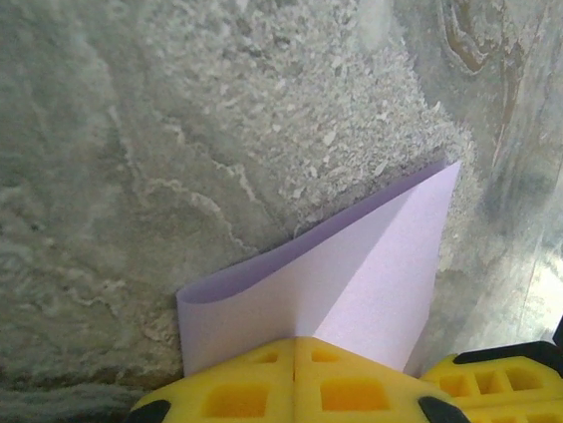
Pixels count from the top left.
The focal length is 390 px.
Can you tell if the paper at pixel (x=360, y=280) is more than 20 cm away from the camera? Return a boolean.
false
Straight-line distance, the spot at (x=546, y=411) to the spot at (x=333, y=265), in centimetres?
10 cm or so.
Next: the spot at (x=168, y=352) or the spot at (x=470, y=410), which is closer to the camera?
The spot at (x=168, y=352), I think.
